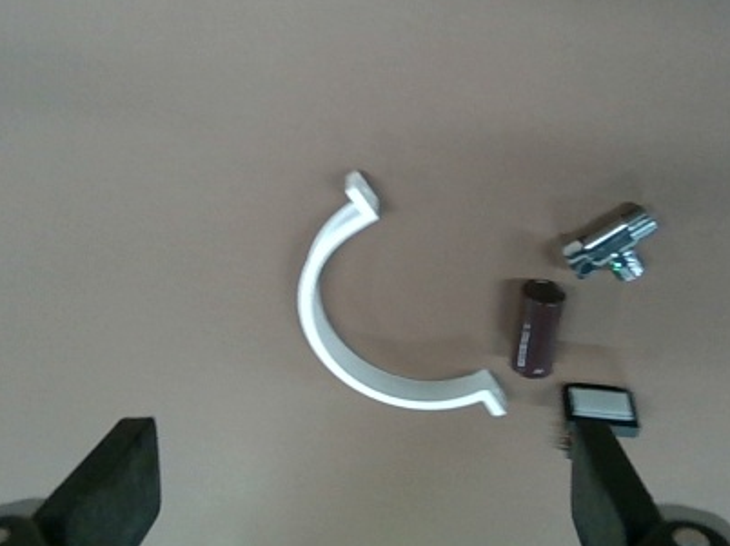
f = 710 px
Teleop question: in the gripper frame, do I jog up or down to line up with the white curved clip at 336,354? down
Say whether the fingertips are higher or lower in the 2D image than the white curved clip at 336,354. lower
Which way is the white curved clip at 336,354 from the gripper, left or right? left
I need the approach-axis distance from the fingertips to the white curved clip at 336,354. ~317 mm
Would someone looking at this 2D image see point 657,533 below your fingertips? yes
